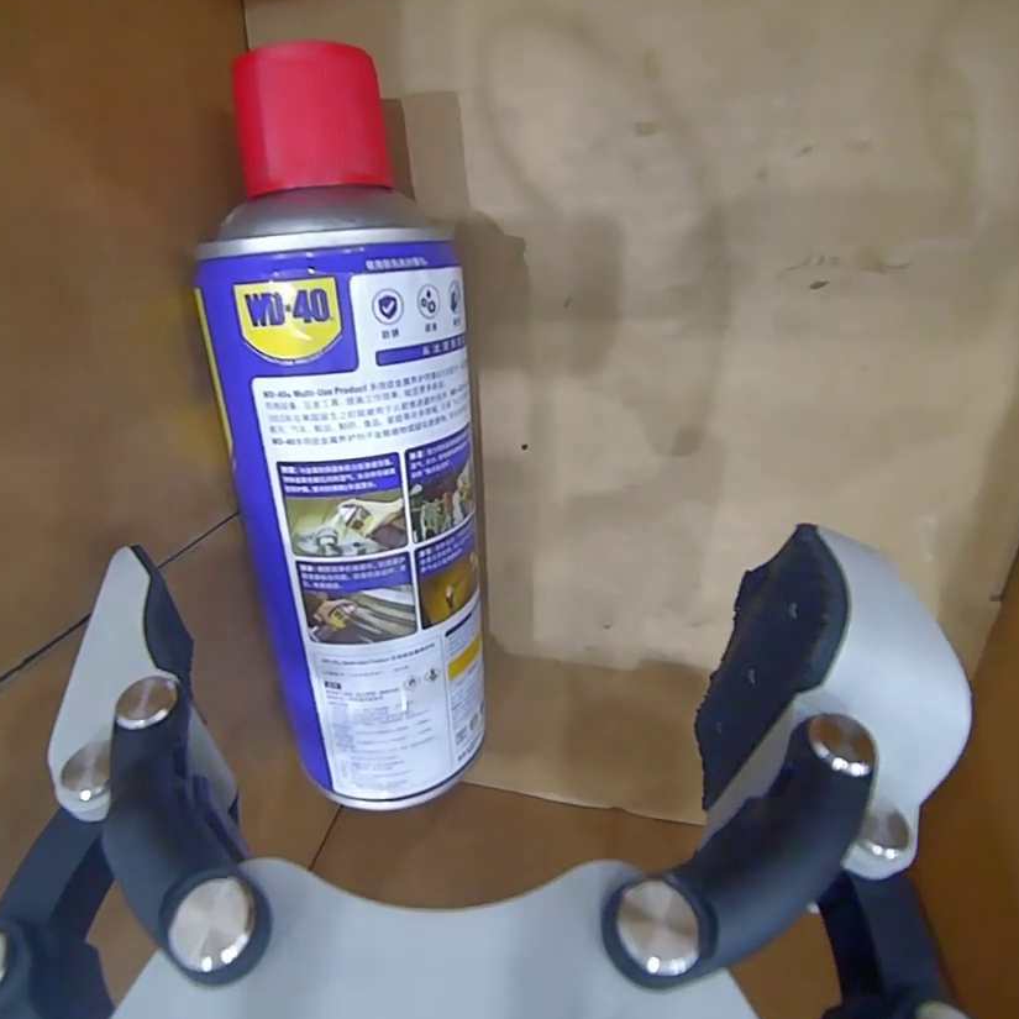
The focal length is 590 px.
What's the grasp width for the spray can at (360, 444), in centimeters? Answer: 5.9 cm
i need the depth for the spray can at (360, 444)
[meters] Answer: 0.130 m
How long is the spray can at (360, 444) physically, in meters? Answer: 0.192 m
